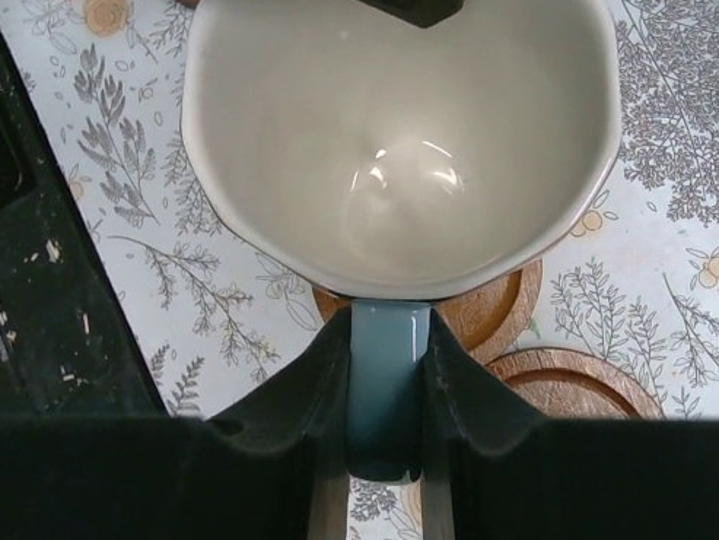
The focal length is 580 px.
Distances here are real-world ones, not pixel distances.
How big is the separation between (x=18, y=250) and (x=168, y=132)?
0.107m

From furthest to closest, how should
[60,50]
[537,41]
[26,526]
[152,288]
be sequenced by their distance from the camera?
[60,50], [152,288], [537,41], [26,526]

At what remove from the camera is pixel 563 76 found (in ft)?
0.381

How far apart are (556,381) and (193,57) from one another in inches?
8.28

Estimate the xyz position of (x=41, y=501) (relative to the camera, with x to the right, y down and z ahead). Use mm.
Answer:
(-17, 13, 33)

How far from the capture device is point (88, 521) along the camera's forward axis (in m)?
0.032

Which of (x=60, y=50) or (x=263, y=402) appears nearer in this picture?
(x=263, y=402)

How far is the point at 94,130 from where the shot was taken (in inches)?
12.64

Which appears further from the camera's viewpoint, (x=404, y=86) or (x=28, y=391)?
(x=28, y=391)

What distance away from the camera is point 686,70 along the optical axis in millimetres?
264

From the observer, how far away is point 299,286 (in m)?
0.292

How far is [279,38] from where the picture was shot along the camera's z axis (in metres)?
0.128

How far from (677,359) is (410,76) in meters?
0.194

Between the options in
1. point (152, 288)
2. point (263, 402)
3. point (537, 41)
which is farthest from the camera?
point (152, 288)

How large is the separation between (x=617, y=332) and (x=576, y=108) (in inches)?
7.00

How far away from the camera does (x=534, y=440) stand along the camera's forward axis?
0.034 meters

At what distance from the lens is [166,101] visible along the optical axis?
1.031 feet

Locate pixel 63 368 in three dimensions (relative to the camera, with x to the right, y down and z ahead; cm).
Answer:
(-15.7, 5.2, 31.4)

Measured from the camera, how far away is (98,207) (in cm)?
31.6

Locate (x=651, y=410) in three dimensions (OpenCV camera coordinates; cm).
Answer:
(12.9, 6.2, 24.6)

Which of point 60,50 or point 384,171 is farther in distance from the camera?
point 60,50

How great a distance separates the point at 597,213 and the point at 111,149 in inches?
10.14

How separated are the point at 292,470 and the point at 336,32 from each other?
11.4 centimetres
